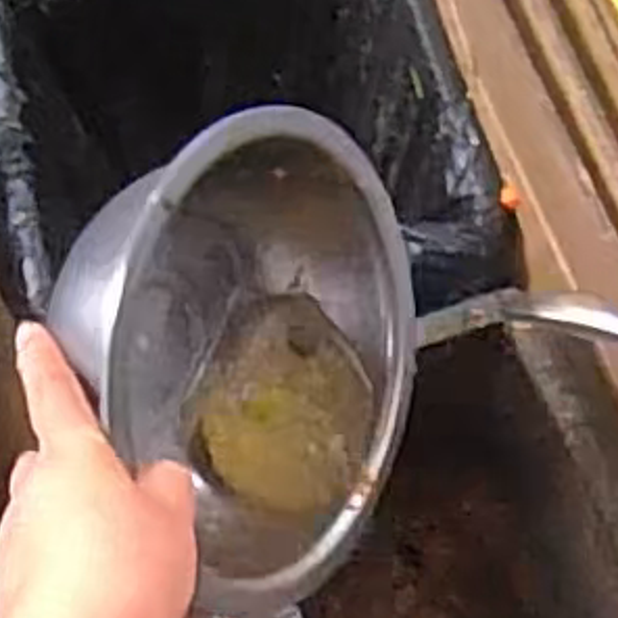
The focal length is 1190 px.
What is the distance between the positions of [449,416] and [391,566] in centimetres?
16.4

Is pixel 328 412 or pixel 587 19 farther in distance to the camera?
pixel 587 19

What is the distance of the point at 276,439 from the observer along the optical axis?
0.628 metres

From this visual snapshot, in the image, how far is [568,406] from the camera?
0.807 meters

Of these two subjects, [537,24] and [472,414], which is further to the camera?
[472,414]

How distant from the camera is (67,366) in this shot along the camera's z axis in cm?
48.5

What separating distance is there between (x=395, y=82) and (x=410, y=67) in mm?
52

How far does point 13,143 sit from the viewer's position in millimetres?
978

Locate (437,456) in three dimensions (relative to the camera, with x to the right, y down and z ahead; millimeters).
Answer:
(131, 150, 1227)

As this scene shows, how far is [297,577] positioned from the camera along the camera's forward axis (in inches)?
22.69

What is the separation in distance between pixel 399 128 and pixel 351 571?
436 mm

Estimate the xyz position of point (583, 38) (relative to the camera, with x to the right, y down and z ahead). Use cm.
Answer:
(18.4, -18.1, 79.1)

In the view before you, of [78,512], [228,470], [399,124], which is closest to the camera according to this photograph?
[78,512]

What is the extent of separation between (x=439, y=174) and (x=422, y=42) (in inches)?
4.99

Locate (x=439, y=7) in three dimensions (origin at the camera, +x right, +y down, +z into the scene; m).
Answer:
(0.114, -0.264, 1.034)

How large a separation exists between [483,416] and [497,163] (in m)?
0.323

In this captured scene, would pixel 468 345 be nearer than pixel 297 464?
No

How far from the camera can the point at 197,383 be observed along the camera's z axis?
0.630m

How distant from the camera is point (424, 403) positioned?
123.2cm

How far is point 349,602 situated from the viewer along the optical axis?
118.2 centimetres

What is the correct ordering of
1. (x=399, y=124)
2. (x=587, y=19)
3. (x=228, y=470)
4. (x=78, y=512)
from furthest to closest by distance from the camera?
(x=399, y=124), (x=587, y=19), (x=228, y=470), (x=78, y=512)

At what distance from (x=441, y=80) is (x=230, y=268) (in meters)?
0.463

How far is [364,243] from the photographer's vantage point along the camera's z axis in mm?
627
